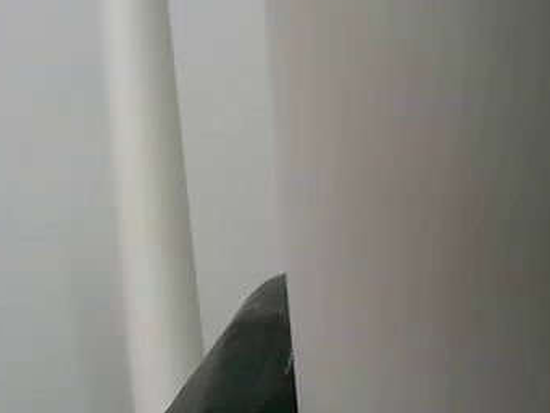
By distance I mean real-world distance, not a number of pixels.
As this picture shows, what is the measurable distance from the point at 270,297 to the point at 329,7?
0.036m

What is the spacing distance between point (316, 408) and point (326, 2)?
35 millimetres

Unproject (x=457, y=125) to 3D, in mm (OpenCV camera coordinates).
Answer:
(14, -6, 50)

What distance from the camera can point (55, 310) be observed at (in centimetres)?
45.8

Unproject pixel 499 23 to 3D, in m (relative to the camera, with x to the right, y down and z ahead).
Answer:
(0.016, -0.013, 0.046)

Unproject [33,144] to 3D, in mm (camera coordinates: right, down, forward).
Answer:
(-150, -38, 444)

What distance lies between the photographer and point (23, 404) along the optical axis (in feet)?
1.488

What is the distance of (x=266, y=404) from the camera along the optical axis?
60 millimetres

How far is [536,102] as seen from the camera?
1.86 inches

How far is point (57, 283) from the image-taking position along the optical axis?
0.457 meters

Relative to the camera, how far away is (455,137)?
0.050 metres

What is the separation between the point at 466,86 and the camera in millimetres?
49

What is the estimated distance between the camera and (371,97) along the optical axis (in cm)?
5.3

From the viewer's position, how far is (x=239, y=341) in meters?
0.069

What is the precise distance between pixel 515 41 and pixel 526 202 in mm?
13
